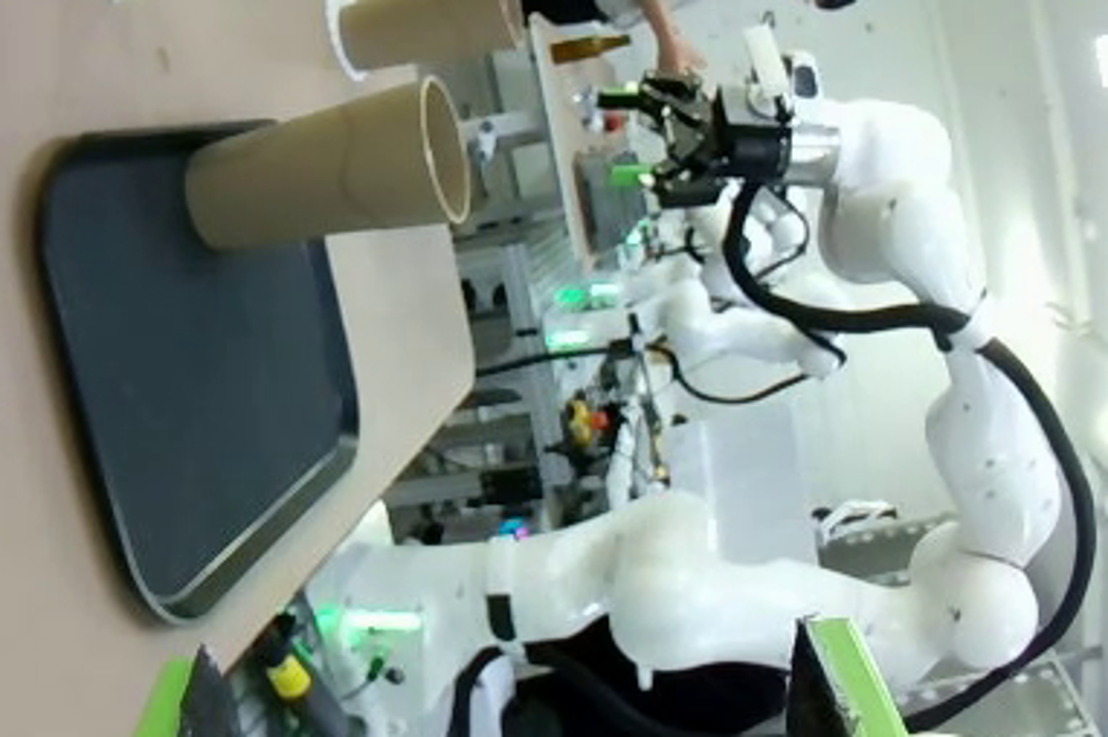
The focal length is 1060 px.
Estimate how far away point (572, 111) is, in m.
2.565
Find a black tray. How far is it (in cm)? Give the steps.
Position in the image: (204, 361)
Opposite edges: (153, 132), (249, 563)
Size in the image = √((249 − 153)² + (563 − 132)²) = 442 px
Physical size ≈ 26.1 cm
Depth = focal length × physical size ÷ size in the image = 1060 × 26.1 ÷ 442 = 62.6 cm
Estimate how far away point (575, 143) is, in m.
2.509
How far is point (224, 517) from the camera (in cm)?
60.5
